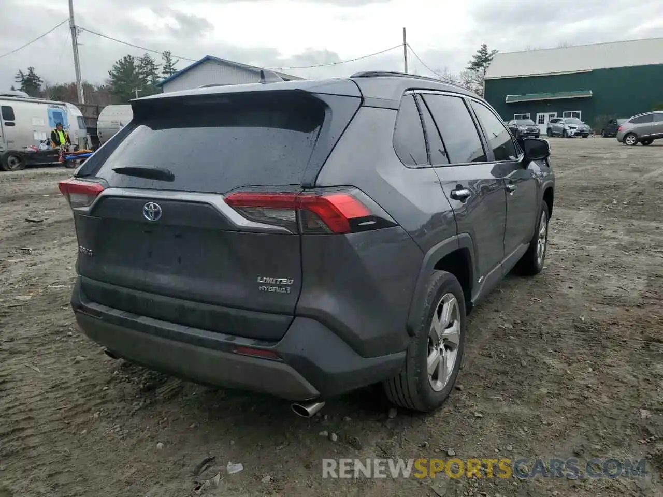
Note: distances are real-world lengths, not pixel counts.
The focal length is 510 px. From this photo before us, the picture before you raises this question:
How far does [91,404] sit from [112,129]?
23791 mm

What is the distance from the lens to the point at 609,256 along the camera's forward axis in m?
6.11

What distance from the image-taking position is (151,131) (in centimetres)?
271

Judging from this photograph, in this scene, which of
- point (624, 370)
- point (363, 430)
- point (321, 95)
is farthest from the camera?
point (624, 370)

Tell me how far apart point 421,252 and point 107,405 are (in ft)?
6.77

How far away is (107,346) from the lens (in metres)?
2.68

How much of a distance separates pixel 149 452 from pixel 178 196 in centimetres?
133

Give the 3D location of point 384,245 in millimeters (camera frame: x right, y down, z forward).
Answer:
(239, -13, 2293)

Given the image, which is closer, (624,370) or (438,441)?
(438,441)

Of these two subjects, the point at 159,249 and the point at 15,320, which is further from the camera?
the point at 15,320

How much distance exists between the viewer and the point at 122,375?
11.1 ft

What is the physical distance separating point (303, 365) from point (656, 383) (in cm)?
240

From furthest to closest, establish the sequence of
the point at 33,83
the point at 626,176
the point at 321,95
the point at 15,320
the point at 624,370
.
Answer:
the point at 33,83 → the point at 626,176 → the point at 15,320 → the point at 624,370 → the point at 321,95

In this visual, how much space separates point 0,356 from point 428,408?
9.96 feet

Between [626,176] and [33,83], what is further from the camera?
[33,83]

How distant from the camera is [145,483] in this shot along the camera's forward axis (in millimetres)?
2375

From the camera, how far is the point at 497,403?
3.00 meters

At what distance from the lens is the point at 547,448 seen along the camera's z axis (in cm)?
259

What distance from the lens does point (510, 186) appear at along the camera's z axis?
397 cm

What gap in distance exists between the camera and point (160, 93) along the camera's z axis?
9.19 ft

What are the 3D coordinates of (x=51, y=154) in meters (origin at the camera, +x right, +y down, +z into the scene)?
(-10.57, -3.54, 19.22)

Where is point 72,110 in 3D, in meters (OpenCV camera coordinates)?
(-11.53, -6.16, 22.69)

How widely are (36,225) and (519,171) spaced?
7680mm
